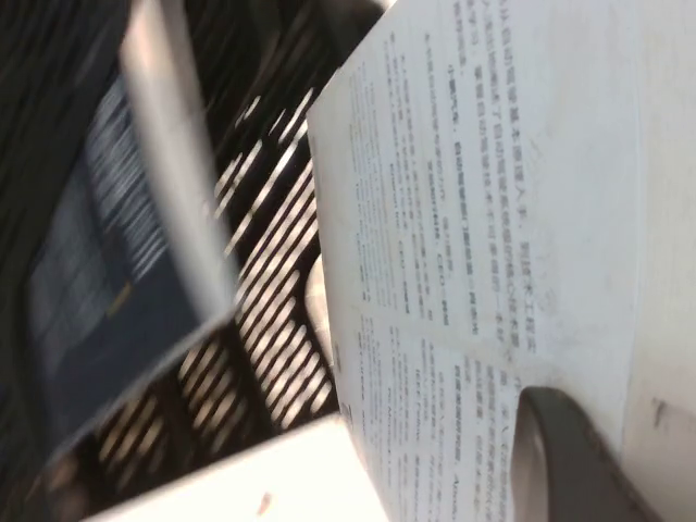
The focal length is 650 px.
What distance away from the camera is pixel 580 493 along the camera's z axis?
7.7 centimetres

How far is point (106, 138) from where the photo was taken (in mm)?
277

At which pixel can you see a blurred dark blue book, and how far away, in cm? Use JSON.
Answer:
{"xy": [99, 283], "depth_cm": 29.0}

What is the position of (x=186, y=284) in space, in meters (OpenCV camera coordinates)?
(-0.061, 0.006, 0.253)

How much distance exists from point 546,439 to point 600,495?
0.047 ft

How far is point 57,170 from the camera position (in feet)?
1.001

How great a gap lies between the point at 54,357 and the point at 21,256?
5.5 cm

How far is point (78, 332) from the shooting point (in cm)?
30.6

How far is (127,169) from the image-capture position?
0.268 m

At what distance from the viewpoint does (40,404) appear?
338 mm

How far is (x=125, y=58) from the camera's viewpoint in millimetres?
265

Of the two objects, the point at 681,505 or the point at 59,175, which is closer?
the point at 681,505

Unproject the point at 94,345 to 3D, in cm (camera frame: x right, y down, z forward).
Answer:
(-11.3, 3.4, 30.0)

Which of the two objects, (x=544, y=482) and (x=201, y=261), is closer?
(x=544, y=482)

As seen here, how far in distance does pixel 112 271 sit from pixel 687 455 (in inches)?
9.44

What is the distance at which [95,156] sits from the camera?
0.284 meters

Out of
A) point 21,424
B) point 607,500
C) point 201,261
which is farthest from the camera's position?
point 21,424

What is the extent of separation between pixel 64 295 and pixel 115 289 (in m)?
0.043
